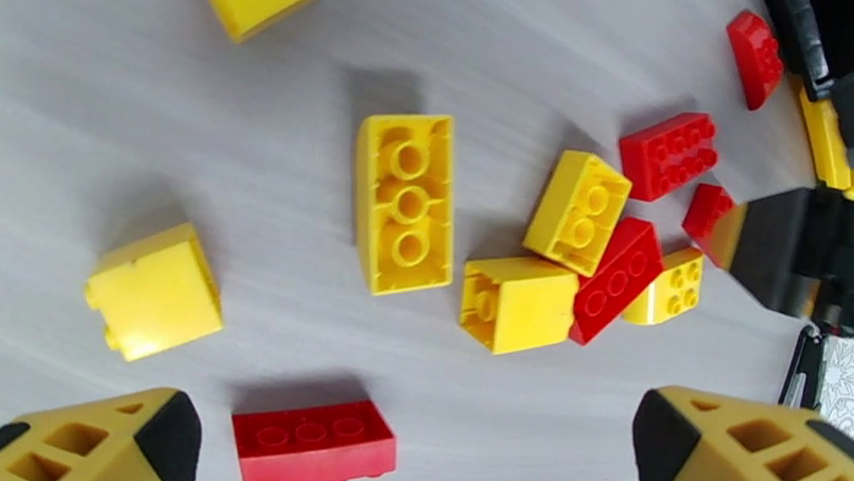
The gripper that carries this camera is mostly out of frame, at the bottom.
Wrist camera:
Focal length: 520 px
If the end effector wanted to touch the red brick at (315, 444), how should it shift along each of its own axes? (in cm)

left by 3.5, then down by 8.7, then forward by 5.5

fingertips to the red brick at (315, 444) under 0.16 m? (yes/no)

yes

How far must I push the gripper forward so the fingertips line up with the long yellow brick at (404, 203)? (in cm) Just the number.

10.7

